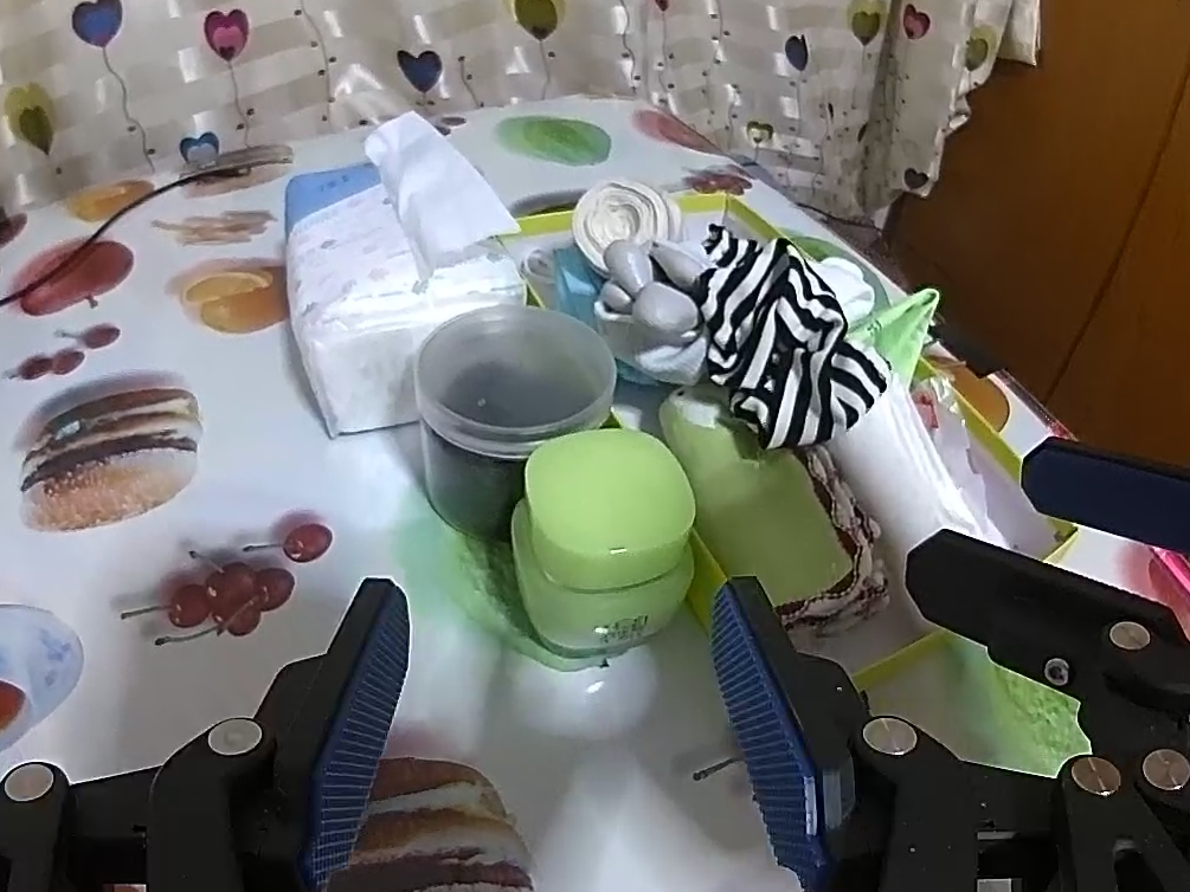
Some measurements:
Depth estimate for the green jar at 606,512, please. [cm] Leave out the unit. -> 20.3
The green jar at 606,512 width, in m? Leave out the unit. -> 0.052
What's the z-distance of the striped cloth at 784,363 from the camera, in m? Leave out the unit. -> 0.248
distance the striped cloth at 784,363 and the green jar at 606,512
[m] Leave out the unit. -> 0.092
